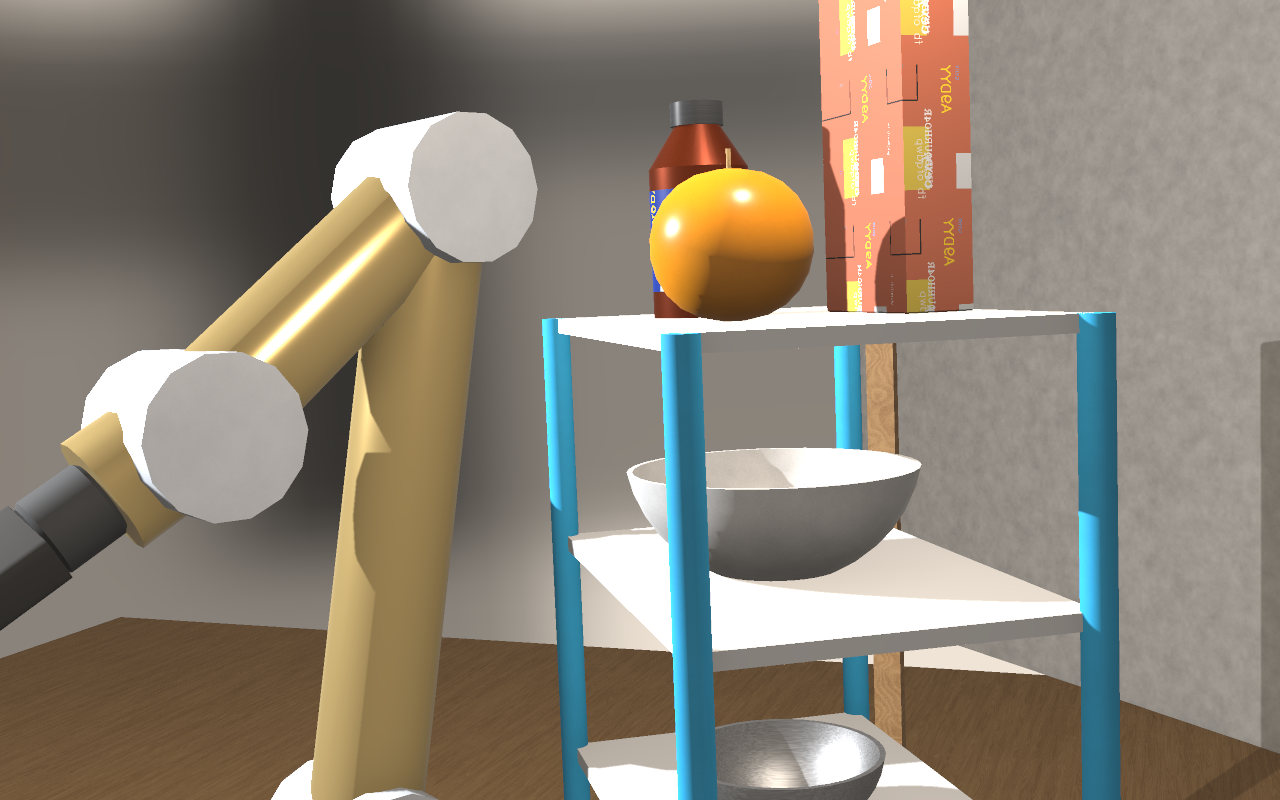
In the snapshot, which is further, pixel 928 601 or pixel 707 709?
pixel 928 601

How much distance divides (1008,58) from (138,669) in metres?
4.080

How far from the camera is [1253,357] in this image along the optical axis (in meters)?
4.134

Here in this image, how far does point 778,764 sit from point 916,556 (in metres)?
0.143

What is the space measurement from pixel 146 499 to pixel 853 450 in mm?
436

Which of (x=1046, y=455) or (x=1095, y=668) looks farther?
(x=1046, y=455)

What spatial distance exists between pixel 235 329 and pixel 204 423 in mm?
81

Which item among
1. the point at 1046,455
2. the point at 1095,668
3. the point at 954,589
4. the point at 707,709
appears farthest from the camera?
the point at 1046,455

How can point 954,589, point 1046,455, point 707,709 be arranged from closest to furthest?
point 707,709 → point 954,589 → point 1046,455

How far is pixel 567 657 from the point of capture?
0.878m

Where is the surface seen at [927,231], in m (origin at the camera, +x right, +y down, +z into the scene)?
(0.144, -0.085, 0.703)

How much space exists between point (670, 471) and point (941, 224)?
0.222m

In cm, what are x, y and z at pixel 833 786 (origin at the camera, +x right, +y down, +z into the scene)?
(9.6, 19.2, 69.7)

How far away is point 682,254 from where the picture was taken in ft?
2.194

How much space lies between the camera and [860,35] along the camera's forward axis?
28.71 inches

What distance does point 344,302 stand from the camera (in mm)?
952

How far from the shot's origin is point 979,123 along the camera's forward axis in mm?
5132

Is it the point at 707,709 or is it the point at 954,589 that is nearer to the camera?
the point at 707,709

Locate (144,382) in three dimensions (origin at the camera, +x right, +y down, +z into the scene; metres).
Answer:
(-0.310, -0.011, 0.875)

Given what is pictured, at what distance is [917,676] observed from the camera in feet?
16.666

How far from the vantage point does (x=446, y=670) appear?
5.406m

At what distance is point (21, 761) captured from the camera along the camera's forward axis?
453.8 centimetres

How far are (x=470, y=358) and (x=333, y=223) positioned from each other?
0.473 ft
